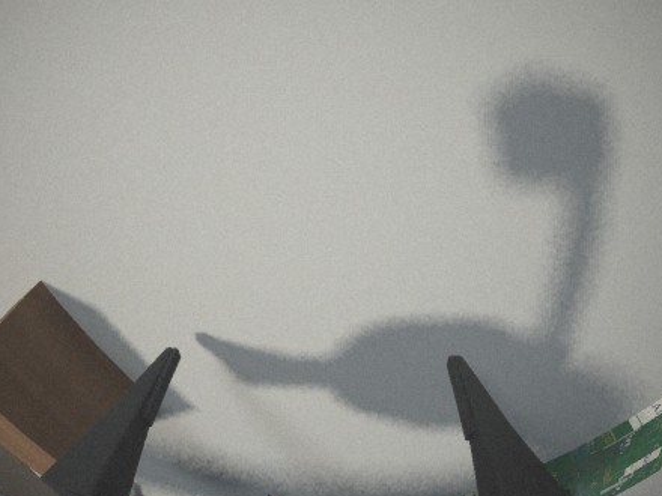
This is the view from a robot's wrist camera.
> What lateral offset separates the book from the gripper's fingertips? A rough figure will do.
0.17 metres to the right
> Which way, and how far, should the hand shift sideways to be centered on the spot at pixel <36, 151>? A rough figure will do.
0.09 metres to the left
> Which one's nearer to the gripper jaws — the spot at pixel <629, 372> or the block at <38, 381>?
the block at <38, 381>
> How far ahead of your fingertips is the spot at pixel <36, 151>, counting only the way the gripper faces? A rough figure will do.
0.01 metres
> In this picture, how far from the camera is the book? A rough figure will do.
0.19 metres
